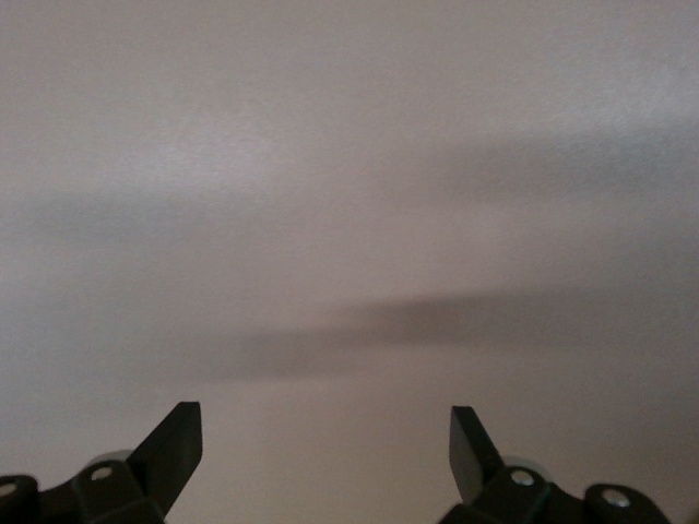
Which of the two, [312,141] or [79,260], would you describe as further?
[79,260]

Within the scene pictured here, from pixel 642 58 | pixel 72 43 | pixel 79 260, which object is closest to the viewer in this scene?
pixel 642 58

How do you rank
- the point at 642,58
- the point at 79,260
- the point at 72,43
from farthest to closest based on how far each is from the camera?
1. the point at 79,260
2. the point at 72,43
3. the point at 642,58

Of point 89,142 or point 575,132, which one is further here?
point 89,142

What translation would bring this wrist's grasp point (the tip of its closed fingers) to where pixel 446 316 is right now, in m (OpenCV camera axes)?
(0.065, -0.033, 0.083)

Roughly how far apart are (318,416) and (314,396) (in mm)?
14

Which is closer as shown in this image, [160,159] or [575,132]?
[575,132]

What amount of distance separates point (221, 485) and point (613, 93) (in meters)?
0.34

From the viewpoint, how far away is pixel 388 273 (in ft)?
0.80

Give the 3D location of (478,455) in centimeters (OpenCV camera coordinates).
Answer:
(3.5, 5.3, 11.8)

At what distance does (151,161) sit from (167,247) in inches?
2.00

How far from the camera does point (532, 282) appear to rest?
9.36 inches

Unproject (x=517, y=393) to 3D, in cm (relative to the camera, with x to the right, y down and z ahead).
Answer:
(9.9, 7.6, 25.4)

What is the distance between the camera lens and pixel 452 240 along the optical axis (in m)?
0.24

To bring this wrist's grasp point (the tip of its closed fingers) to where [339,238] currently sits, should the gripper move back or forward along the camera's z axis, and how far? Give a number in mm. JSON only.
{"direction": "forward", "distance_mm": 78}

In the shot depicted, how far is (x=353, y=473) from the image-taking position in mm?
277

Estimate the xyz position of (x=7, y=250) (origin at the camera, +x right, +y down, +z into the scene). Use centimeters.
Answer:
(-21.8, -1.0, 26.4)

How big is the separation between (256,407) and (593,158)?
245 millimetres

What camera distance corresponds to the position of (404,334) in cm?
25.2

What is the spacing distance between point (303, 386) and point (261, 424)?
1.58 inches

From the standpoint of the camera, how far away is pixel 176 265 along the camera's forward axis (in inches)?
10.07

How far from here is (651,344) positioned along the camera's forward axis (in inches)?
9.42

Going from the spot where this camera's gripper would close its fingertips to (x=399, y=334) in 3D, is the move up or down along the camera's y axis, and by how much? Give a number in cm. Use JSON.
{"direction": "up", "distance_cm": 2.2}

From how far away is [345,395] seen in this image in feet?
0.87

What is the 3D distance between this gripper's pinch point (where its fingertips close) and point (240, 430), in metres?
0.14

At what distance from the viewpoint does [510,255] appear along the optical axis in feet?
0.77

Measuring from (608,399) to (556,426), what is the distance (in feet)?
0.11
